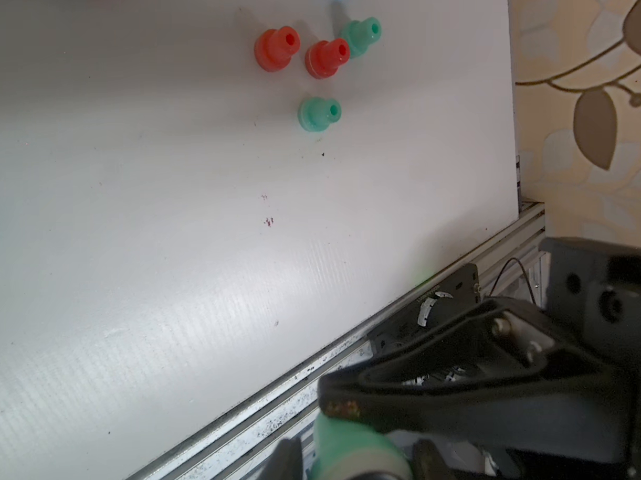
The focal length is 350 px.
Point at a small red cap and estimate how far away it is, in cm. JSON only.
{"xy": [328, 55], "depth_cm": 28.2}
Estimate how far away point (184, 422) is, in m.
0.287
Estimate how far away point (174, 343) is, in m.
0.273
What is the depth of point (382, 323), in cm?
40.3
